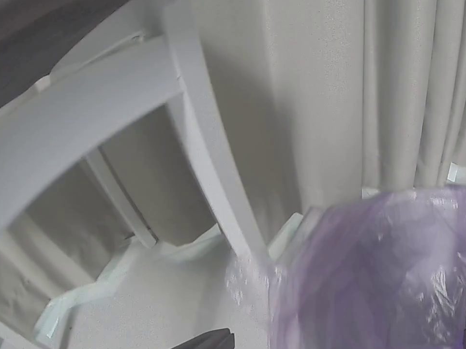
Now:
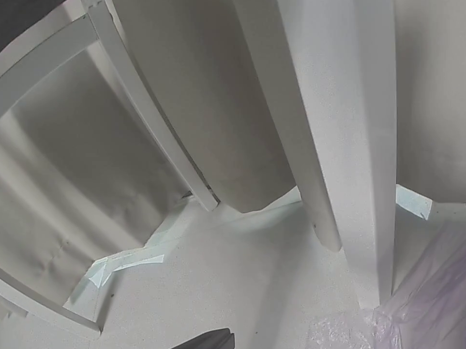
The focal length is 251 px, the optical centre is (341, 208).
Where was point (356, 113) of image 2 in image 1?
[215, 179]
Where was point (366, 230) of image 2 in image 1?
[237, 233]
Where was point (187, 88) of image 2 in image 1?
[132, 151]
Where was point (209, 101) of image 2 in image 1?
[148, 161]
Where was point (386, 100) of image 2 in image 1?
[230, 171]
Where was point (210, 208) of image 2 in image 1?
[150, 245]
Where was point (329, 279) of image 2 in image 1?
[247, 290]
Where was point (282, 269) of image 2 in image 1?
[211, 287]
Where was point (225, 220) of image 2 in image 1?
[163, 254]
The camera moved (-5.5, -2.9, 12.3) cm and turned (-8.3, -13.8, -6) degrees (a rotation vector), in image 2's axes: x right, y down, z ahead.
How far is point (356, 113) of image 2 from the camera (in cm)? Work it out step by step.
Same point in image 1: (215, 179)
Lens distortion: too large to triangulate
Depth by eye ≈ 7.8 cm
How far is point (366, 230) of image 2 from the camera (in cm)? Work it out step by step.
Same point in image 1: (237, 233)
Lens distortion: too large to triangulate
Depth by eye ≈ 12.7 cm
